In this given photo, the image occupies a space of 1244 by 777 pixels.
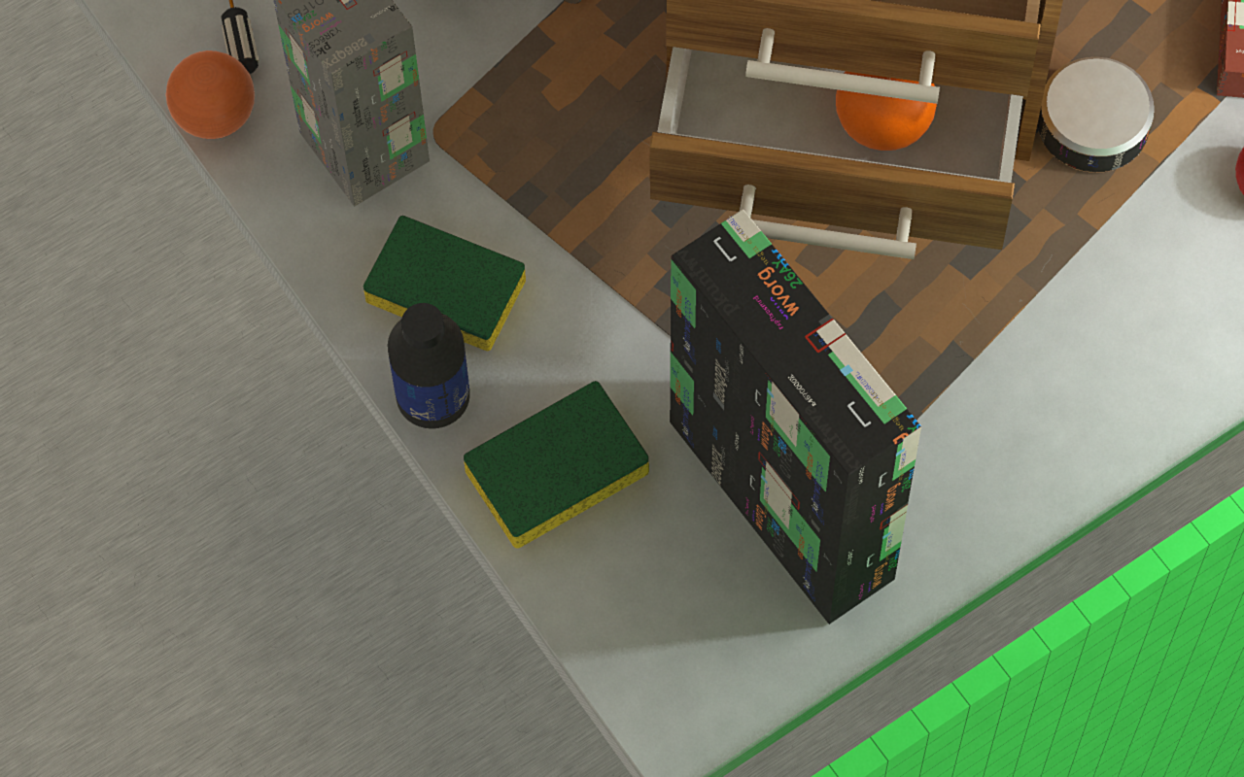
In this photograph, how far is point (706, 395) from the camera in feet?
7.953

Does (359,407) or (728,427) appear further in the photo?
(359,407)

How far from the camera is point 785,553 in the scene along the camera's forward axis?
247.9 cm

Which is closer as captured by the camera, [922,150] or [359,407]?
[922,150]

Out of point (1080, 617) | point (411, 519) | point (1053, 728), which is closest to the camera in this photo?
point (1080, 617)

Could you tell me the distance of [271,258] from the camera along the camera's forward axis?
2.614 metres

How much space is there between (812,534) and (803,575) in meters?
0.090

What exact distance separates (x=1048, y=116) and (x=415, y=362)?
52.4cm

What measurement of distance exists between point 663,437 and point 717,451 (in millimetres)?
80

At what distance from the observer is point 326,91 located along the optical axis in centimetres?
249.1

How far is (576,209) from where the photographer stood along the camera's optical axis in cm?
262.7

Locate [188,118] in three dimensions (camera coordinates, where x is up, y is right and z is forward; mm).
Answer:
(203, -325, 2611)

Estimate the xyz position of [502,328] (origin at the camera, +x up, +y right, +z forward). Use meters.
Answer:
(0.044, -0.088, 2.589)

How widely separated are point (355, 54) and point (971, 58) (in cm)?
44.5

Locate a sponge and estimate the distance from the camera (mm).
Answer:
(556,464), 2512 mm

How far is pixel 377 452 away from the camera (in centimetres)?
349.9

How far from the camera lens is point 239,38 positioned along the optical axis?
2668mm

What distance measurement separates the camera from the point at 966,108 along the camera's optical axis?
2432mm
